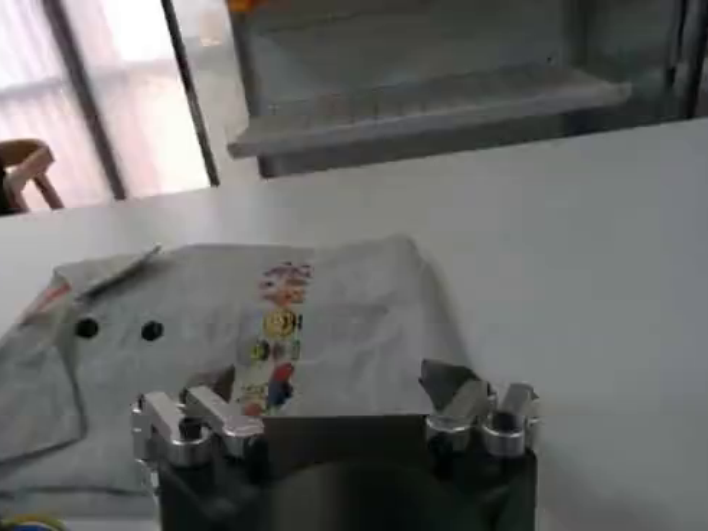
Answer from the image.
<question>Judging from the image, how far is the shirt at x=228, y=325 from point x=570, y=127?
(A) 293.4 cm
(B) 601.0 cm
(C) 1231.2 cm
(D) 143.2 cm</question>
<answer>D</answer>
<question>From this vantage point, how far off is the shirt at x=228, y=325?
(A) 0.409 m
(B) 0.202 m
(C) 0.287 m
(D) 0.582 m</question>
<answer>C</answer>
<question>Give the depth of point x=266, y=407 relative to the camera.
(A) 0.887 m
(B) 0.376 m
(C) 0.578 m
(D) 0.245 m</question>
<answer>D</answer>
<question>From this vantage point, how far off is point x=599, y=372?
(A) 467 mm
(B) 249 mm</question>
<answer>B</answer>
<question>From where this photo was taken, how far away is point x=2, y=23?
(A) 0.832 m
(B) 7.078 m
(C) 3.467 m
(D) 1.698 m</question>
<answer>D</answer>
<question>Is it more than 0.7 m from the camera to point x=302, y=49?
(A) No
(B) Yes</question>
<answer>B</answer>
